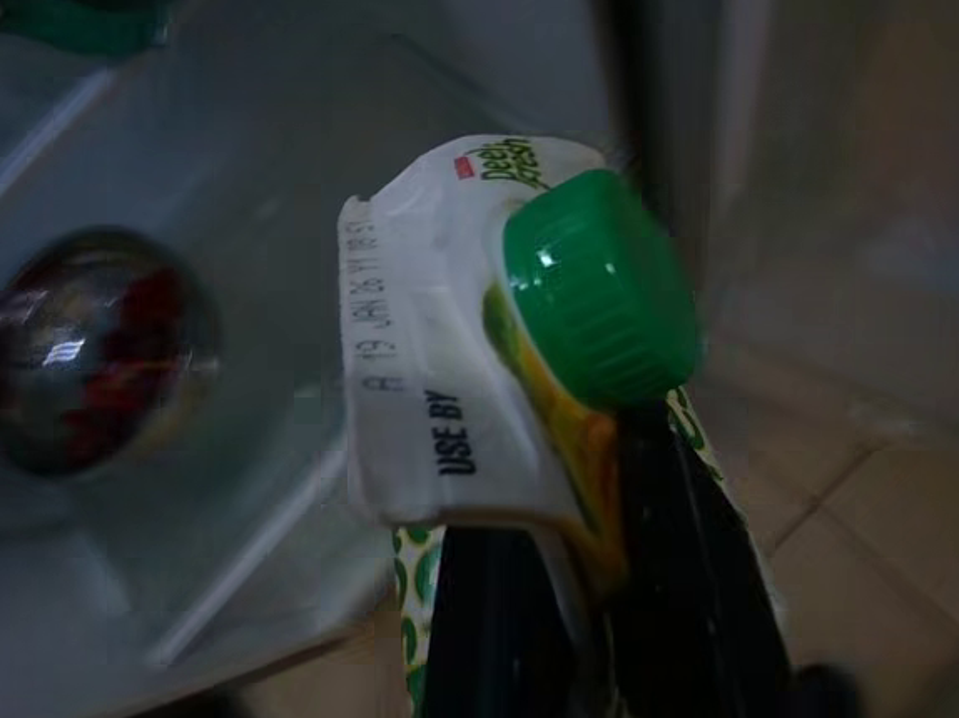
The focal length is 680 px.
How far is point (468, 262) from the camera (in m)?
0.075
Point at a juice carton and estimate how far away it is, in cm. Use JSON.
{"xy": [451, 351], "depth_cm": 6.8}
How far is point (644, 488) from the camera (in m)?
0.066
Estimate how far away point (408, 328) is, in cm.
6.9
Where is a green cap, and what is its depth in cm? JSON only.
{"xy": [602, 311], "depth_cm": 6.4}
